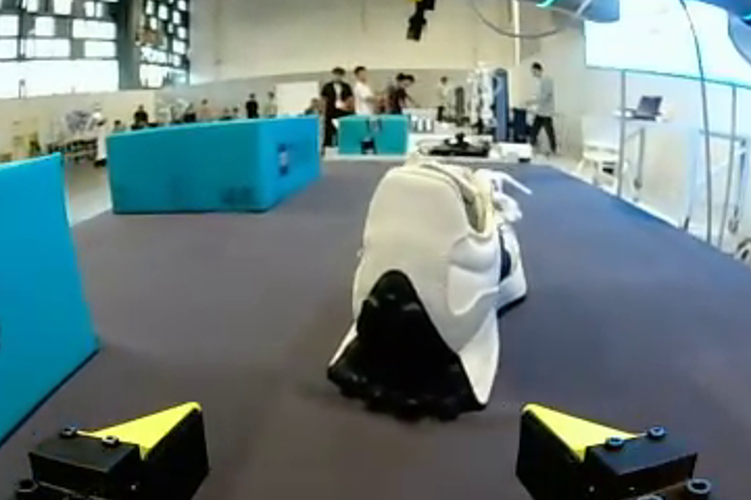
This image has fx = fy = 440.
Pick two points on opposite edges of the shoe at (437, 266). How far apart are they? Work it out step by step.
True span ≈ 13.3 cm
Opposite edges: (401, 413), (462, 170)
Apparent span = sqrt((462 - 401)^2 + (413 - 170)^2) = 251 px
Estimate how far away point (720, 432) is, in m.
0.165
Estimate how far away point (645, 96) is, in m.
3.378
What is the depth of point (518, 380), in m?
0.240
